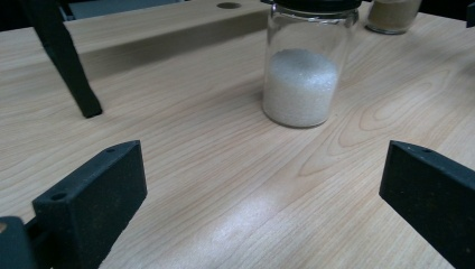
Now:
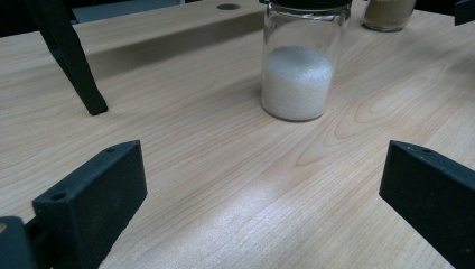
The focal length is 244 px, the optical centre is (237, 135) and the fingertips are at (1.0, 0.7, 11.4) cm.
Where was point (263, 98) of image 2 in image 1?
[265, 102]
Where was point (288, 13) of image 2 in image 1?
[293, 15]
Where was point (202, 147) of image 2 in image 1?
[201, 154]
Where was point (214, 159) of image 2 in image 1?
[213, 168]
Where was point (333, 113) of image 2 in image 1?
[337, 120]
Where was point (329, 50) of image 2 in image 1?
[335, 55]
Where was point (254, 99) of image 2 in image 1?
[256, 103]
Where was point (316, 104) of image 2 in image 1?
[320, 110]
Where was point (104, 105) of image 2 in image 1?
[99, 108]
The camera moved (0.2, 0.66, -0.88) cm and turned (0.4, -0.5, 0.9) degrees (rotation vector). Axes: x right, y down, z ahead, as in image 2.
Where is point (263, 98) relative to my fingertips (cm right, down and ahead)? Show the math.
Same point in image 1: (265, 102)
Lens distortion: small
With the camera's turn undone = (265, 102) rotated by (-0.4, 0.5, -0.9) degrees = (267, 103)
Disparity in y = 103 - 98 = 5 px, too small to triangulate
Depth by eye: about 23.3 cm
Right of the camera = (x - centre x) * depth / focal length = (263 - 237) * 23.3 / 244 = 2.5 cm
Down from the camera = (y - centre y) * depth / focal length = (98 - 135) * 23.3 / 244 = -3.5 cm
Offset = (right, down, depth) - fingertips = (2.5, -3.5, 23.3) - (1.0, 0.7, 11.4) = (1.5, -4.2, 11.9) cm
Is that point where the fingertips would close? no
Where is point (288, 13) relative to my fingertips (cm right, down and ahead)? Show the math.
Same point in image 1: (293, 15)
Lens distortion: small
With the camera's turn undone = (293, 15) rotated by (-0.4, 0.5, -0.9) degrees = (293, 16)
Disparity in x = 293 - 288 = 5 px, too small to triangulate
Depth by eye: about 17.5 cm
Right of the camera = (x - centre x) * depth / focal length = (288 - 237) * 17.5 / 244 = 3.7 cm
Down from the camera = (y - centre y) * depth / focal length = (13 - 135) * 17.5 / 244 = -8.8 cm
Offset = (right, down, depth) - fingertips = (3.7, -8.8, 17.5) - (1.0, 0.7, 11.4) = (2.7, -9.5, 6.1) cm
Is that point where the fingertips would close? no
